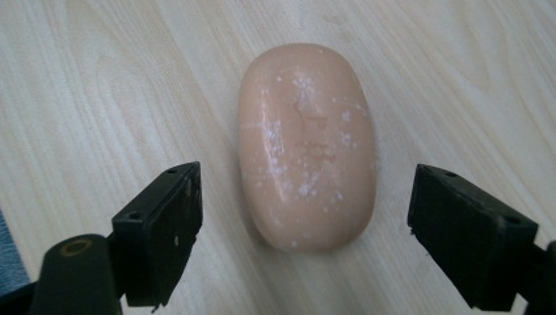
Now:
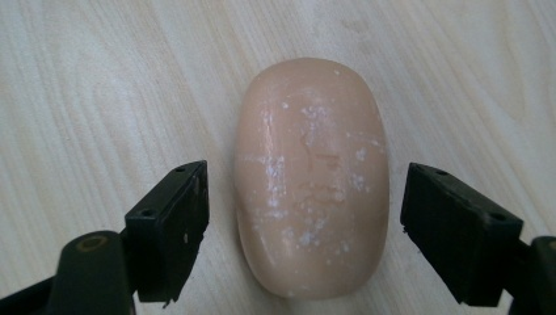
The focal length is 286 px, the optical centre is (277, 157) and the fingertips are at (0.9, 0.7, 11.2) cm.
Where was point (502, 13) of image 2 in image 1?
[460, 2]
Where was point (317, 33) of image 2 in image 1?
[303, 27]
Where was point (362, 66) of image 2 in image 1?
[343, 51]
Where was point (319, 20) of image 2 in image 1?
[304, 16]
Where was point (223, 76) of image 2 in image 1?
[224, 67]
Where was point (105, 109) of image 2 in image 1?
[121, 100]
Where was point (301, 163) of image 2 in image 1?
[296, 125]
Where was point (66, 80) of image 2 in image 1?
[88, 78]
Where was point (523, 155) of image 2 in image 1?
[493, 120]
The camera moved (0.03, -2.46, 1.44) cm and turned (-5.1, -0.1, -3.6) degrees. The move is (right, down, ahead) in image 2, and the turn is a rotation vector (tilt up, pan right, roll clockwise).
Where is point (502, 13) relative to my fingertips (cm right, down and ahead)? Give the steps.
Match in image 1: (460, 2)
Lens distortion: small
Corrected for the turn = (460, 2) rotated by (5.1, 0.1, 3.6) degrees = (481, -20)
Disparity in y = -20 - 13 = -33 px
Pixels from centre = -20 - 157 = -177 px
Depth = (focal length * move down - pixels from centre * move ahead) / disparity = (286 * (-2.46) - (-177) * 1.44) / (-33) = (-703.56 - (-254.88)) / (-33) = -448.68 / (-33) = 13.6 cm
Right of the camera = (x - centre x) * depth / focal length = (502 - 277) * 13.6 / 286 = 10.7 cm
Down from the camera = (y - centre y) * depth / focal length = (13 - 157) * 13.6 / 286 = -6.8 cm
Offset = (right, down, depth) - fingertips = (10.7, -6.8, 13.6) - (0.9, 0.7, 11.2) = (9.8, -7.5, 2.4) cm
If I closed now, would that point be between the fingertips? no
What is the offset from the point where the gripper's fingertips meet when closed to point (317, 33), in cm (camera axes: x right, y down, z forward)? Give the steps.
Match in image 1: (303, 27)
Lens distortion: small
Corrected for the turn = (303, 27) rotated by (5.1, 0.1, 3.6) degrees = (314, -3)
Disparity in y = -3 - 33 = -36 px
Pixels from centre = -3 - 157 = -160 px
Depth = (focal length * move down - pixels from centre * move ahead) / disparity = (286 * (-2.46) - (-160) * 1.44) / (-36) = (-703.56 - (-230.4)) / (-36) = -473.16 / (-36) = 13.1 cm
Right of the camera = (x - centre x) * depth / focal length = (317 - 277) * 13.1 / 286 = 1.8 cm
Down from the camera = (y - centre y) * depth / focal length = (33 - 157) * 13.1 / 286 = -5.7 cm
Offset = (right, down, depth) - fingertips = (1.8, -5.7, 13.1) - (0.9, 0.7, 11.2) = (0.9, -6.4, 1.9) cm
If I closed now, would that point be between the fingertips? no
